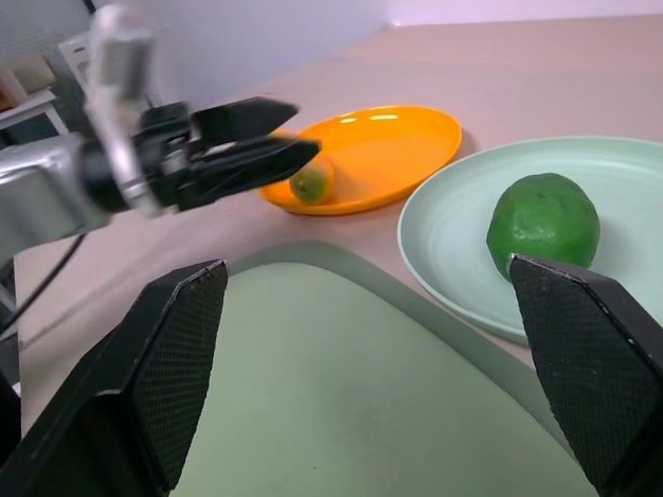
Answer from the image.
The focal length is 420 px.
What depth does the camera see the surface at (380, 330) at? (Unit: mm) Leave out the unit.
240

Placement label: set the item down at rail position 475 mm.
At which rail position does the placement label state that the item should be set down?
The label states that the item should be set down at rail position 475 mm.

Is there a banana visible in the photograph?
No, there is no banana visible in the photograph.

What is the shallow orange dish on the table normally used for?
It is normally used for holding or serving food.

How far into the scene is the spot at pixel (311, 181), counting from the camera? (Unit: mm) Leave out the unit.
349

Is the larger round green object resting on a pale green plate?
Yes, the larger round green object is resting on a pale green plate.

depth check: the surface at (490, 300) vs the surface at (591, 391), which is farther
surface at (490, 300)

